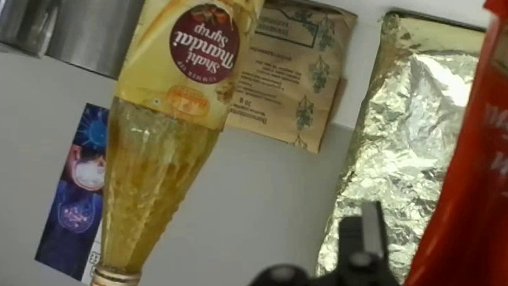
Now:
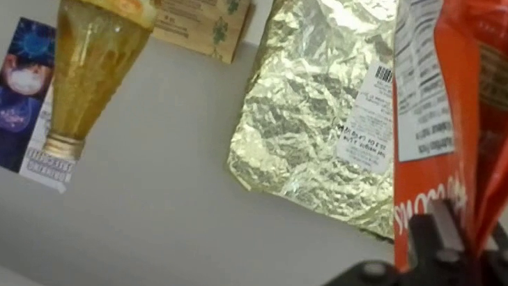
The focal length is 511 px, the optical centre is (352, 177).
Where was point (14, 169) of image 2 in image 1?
[77, 277]
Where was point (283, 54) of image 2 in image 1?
[385, 144]
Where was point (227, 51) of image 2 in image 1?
[313, 138]
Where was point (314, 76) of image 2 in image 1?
[425, 171]
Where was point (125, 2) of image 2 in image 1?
[187, 102]
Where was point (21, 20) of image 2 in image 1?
[87, 107]
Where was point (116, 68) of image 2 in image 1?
[177, 183]
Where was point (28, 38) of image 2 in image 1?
[94, 126]
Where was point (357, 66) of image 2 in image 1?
hidden
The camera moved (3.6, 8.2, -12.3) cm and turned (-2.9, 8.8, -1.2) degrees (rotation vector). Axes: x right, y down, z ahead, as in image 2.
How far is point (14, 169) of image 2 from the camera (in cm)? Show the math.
Match in image 1: (77, 277)
Lens distortion: small
With the camera's turn undone = (77, 277) rotated by (2.9, -8.8, 1.2) degrees = (-33, 252)
Disparity in y = 252 - 169 = 83 px
Pixels from centre = 252 - 177 = 75 px
Depth = (focal length * move down - pixels from centre * move ahead) / disparity = (511 * 8.2 - 75 * (-12.3)) / 83 = (4190.2 - (-922.5)) / 83 = 5112.7 / 83 = 61.6 cm
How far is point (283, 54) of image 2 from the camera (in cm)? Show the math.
Match in image 1: (385, 144)
Lens distortion: small
With the camera's turn undone = (385, 144) rotated by (2.9, -8.8, 1.2) degrees = (307, 118)
Disparity in y = 118 - 54 = 64 px
Pixels from centre = 118 - 177 = -59 px
Depth = (focal length * move down - pixels from centre * move ahead) / disparity = (511 * 8.2 - (-59) * (-12.3)) / 64 = (4190.2 - 725.7) / 64 = 3464.5 / 64 = 54.1 cm
